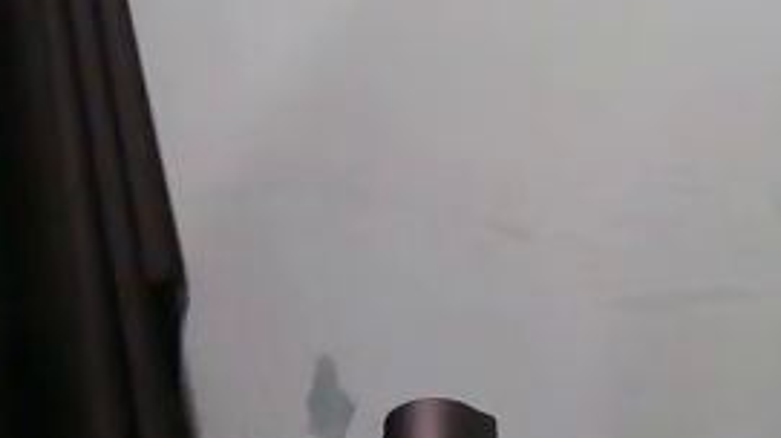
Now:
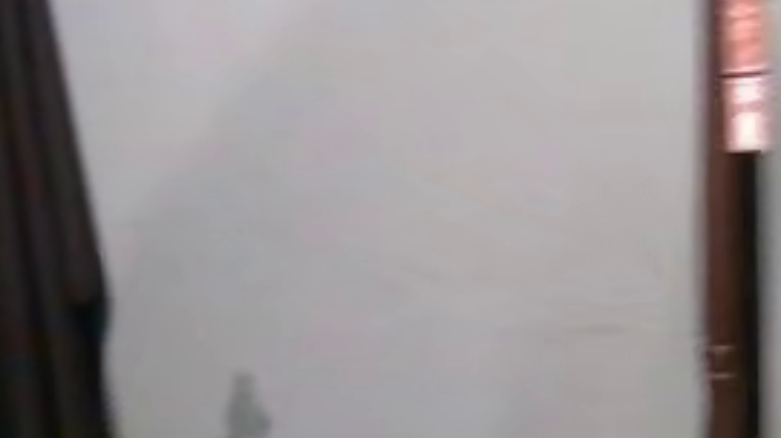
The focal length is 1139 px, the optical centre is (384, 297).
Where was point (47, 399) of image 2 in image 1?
[121, 385]
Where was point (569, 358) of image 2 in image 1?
[689, 325]
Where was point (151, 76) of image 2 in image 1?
[224, 43]
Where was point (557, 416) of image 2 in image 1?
[675, 390]
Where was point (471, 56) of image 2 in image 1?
out of view
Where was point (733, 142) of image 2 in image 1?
out of view
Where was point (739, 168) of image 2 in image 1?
out of view
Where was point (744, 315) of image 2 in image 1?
out of view
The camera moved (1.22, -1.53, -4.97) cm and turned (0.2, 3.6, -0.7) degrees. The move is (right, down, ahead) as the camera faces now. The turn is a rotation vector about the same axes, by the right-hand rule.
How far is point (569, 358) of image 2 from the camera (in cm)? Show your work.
In image 1: (689, 325)
Lens distortion: small
Corrected for the turn = (689, 325) rotated by (-0.2, -3.6, 0.7) degrees = (613, 332)
Disparity in x = 613 - 569 = 44 px
Pixels from centre = 613 - 384 = 229 px
Depth = (focal length * move right - pixels from centre * move ahead) / disparity = (1139 * 1.22 - 229 * (-4.97)) / 44 = (1389.58 - (-1138.13)) / 44 = 2527.71 / 44 = 57.4 cm
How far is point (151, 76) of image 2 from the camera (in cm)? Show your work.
In image 1: (224, 43)
Lens distortion: small
Corrected for the turn = (224, 43) rotated by (-0.2, -3.6, 0.7) degrees = (154, 42)
Disparity in y = 42 - 76 = -34 px
Pixels from centre = 42 - 297 = -255 px
Depth = (focal length * move down - pixels from centre * move ahead) / disparity = (1139 * (-1.53) - (-255) * (-4.97)) / (-34) = (-1742.67 - 1267.35) / (-34) = -3010.02 / (-34) = 88.5 cm
